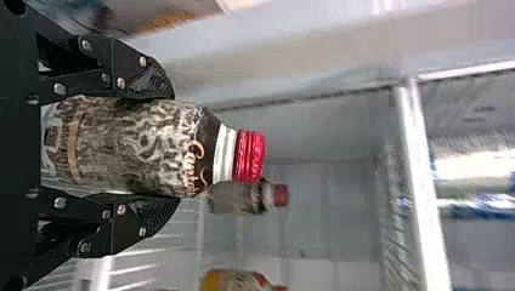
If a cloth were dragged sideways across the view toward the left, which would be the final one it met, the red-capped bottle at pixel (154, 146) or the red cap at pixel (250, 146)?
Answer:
the red-capped bottle
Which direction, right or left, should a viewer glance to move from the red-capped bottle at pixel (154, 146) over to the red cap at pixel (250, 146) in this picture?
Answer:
right
